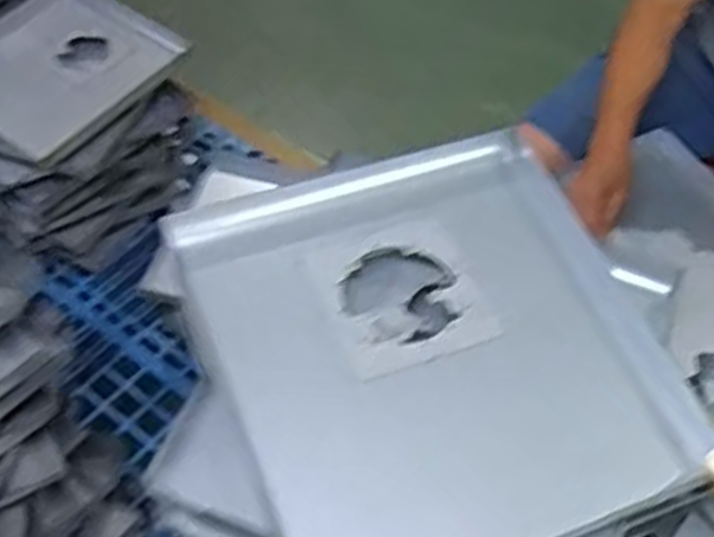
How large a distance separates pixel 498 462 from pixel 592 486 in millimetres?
66

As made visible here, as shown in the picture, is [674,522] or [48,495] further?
[48,495]

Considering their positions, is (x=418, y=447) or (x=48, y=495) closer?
(x=418, y=447)

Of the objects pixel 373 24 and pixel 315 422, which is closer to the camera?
pixel 315 422

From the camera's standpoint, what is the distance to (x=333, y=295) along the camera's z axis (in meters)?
0.728

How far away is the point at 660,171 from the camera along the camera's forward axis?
1.176 meters

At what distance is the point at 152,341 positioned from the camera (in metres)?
1.512

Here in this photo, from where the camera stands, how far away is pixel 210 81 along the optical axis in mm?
2194

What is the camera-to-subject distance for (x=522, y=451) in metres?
0.654

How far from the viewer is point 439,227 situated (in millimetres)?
769

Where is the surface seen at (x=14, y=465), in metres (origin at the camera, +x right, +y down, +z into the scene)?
(-0.365, 0.210, 0.983)

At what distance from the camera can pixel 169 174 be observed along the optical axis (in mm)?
1596

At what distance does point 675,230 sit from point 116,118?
2.863 ft

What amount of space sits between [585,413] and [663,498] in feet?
0.262

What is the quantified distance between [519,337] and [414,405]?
102 millimetres

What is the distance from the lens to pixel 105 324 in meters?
1.526

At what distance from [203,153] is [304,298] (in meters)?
1.069

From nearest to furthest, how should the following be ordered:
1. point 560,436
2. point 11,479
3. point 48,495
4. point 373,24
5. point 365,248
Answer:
1. point 560,436
2. point 365,248
3. point 11,479
4. point 48,495
5. point 373,24

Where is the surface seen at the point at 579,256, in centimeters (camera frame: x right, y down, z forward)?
(18.5, -1.0, 76.0)

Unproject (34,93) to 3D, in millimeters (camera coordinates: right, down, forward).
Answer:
(-529, -286, 1531)

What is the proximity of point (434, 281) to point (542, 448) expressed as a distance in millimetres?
182

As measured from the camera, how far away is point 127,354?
150.0 centimetres

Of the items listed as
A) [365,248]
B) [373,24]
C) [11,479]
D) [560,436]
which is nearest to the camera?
[560,436]
